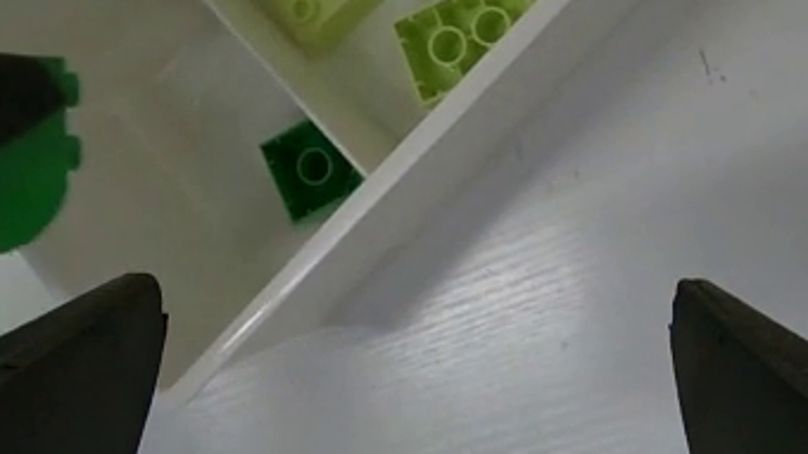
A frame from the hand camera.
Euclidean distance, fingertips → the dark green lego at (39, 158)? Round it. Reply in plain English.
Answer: The separation between the fingertips and the dark green lego at (39, 158) measures 12 centimetres.
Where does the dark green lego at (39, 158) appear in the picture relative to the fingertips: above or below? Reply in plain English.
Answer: In the picture, the dark green lego at (39, 158) is above the fingertips.
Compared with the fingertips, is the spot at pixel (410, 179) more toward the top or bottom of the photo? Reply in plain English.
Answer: The spot at pixel (410, 179) is nearer the top of the photo than the fingertips.
